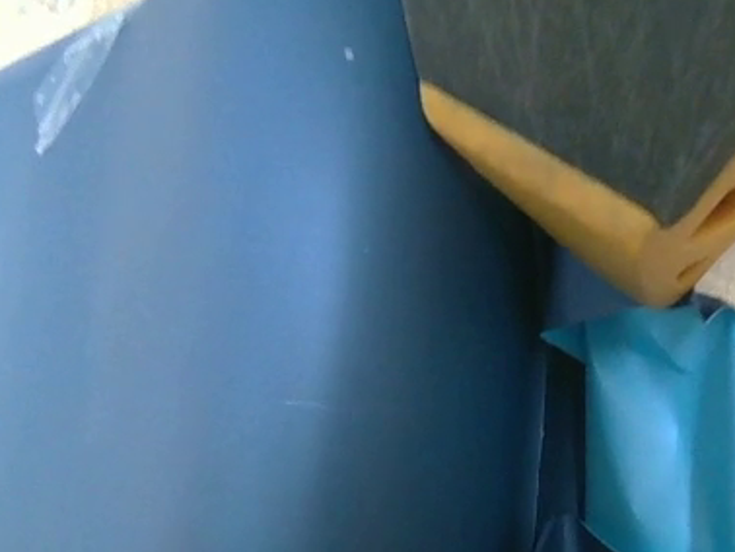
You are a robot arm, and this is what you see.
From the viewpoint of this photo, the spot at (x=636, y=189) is 2.7 inches away.
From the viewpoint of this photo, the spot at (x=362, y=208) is 3.9 inches away.
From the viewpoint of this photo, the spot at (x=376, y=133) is 4.0 inches away.
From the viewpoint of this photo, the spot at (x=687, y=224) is 2.7 inches away.
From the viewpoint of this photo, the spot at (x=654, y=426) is 4.0 inches away.
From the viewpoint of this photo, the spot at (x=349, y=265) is 3.9 inches away.
